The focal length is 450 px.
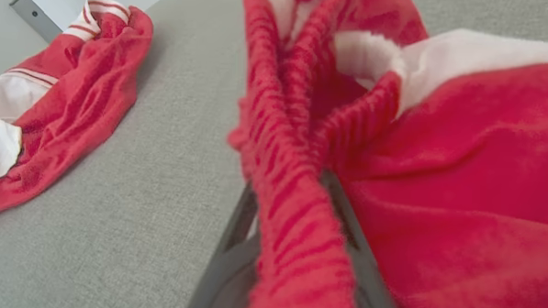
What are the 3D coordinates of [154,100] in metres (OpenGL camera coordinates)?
(-0.096, 0.044, -0.376)

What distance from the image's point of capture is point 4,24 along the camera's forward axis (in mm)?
1000

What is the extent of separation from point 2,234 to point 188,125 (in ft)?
0.64

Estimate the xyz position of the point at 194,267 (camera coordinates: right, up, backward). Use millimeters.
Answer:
(-40, -58, -230)

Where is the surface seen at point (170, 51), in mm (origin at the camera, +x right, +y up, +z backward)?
(-95, 96, -433)

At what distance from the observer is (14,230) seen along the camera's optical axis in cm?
37.0

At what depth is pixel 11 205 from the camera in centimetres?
38.5

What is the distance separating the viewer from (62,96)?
0.41m

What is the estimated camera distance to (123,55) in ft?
1.36

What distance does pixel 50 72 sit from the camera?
466 millimetres

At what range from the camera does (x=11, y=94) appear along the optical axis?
446mm

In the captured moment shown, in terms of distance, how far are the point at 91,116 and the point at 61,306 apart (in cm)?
16.3

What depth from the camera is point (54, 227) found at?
33.4cm

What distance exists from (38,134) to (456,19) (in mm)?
357

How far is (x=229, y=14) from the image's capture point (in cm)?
41.8
